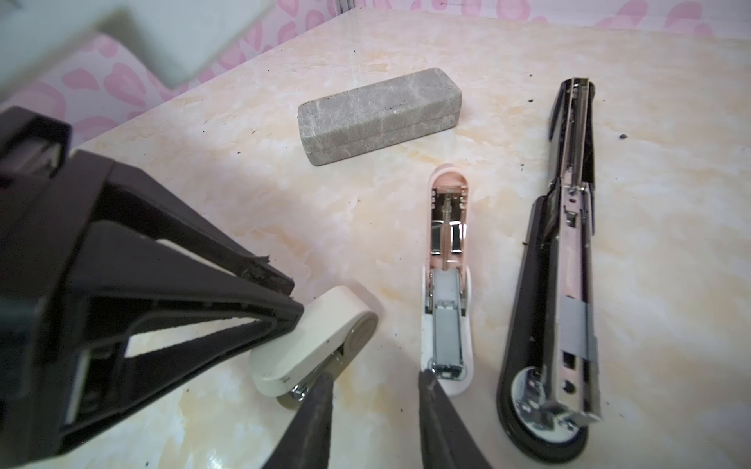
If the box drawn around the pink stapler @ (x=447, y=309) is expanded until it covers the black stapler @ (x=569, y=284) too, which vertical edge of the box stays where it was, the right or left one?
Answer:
left
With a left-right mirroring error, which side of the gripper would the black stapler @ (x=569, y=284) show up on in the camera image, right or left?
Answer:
left
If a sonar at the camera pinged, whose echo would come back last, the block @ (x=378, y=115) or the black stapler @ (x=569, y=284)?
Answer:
the block
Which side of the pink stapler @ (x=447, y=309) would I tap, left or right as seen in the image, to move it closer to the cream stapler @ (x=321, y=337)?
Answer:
right
